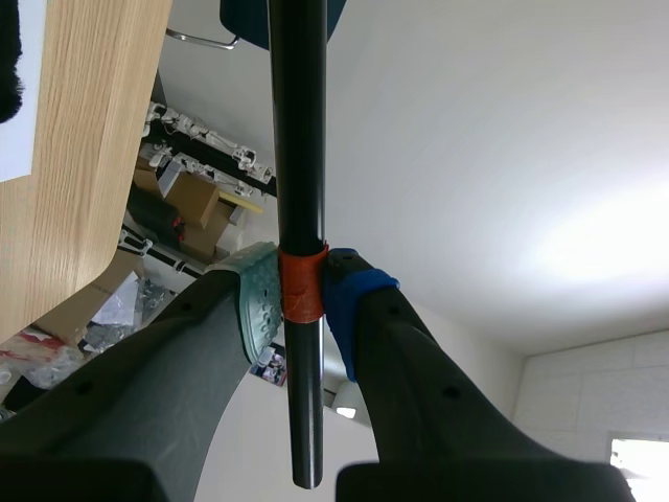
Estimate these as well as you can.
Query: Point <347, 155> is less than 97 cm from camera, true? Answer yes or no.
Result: No.
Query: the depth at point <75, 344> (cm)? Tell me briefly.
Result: Point <75, 344> appears at a camera distance of 168.7 cm.
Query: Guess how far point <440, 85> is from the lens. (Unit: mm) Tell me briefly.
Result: The distance from the camera to point <440, 85> is 1188 mm.
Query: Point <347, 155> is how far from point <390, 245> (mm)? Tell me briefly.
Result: Point <390, 245> and point <347, 155> are 621 mm apart.
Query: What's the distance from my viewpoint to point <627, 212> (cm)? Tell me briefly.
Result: In this image, the depth of point <627, 212> is roughly 132.1 cm.
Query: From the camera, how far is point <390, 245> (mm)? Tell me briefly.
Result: Along the camera's viewing axis, point <390, 245> is 2070 mm out.
